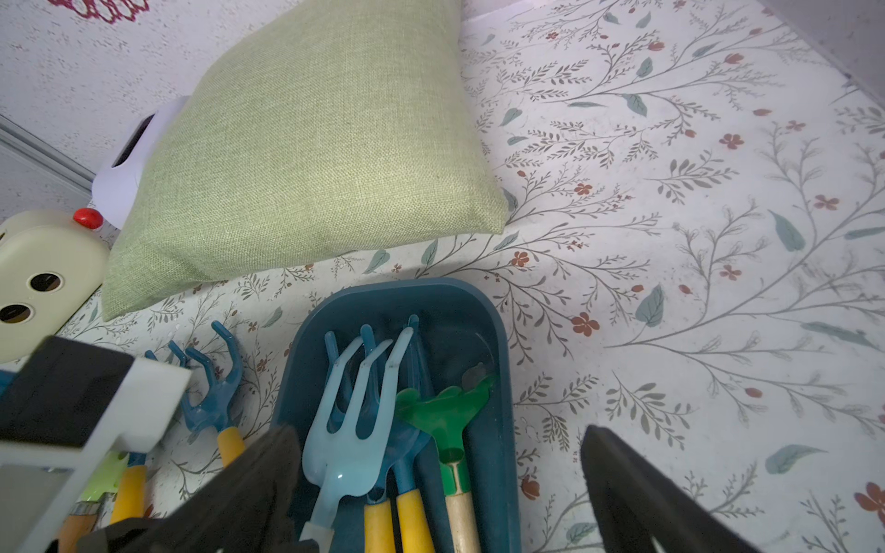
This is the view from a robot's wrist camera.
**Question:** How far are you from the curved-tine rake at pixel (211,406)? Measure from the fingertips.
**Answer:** 0.32 m

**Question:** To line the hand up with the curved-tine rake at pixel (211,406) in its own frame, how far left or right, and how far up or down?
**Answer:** left by 0.23 m, down by 0.16 m

